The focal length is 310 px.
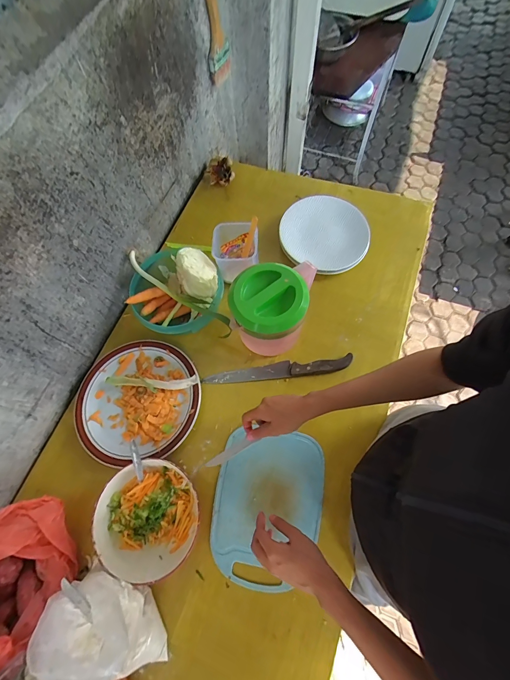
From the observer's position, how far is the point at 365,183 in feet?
6.73

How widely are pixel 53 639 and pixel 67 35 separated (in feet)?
2.57

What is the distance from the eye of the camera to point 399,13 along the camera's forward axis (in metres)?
1.08

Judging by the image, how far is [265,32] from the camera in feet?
2.63

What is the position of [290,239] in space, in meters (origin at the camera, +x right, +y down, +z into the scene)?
(0.082, -0.229, 0.702)

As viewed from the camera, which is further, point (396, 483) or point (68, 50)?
point (68, 50)

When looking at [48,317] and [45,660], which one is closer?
[45,660]

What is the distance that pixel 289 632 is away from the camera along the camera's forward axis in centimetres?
48.1

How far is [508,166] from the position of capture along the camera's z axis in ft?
6.74

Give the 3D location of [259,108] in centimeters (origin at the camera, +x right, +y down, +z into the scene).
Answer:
(1.3, -72.2, 96.0)

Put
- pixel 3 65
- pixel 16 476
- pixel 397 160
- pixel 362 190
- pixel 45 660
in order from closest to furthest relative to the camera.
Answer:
pixel 45 660 < pixel 3 65 < pixel 16 476 < pixel 362 190 < pixel 397 160

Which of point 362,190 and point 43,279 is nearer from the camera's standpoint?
point 43,279

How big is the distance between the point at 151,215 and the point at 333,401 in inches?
23.29

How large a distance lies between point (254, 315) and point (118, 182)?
1.242ft

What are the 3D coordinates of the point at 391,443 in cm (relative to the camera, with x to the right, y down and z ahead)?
(19.2, 14.6, 43.4)

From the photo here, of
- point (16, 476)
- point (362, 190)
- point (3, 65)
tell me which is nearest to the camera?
point (3, 65)

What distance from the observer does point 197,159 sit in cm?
87.0

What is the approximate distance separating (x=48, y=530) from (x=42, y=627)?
15.1cm

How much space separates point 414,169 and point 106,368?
2.30 m

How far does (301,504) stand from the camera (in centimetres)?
53.7

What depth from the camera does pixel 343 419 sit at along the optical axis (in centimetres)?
58.1

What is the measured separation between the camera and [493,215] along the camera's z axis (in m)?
1.87

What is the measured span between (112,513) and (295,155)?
140.2 cm
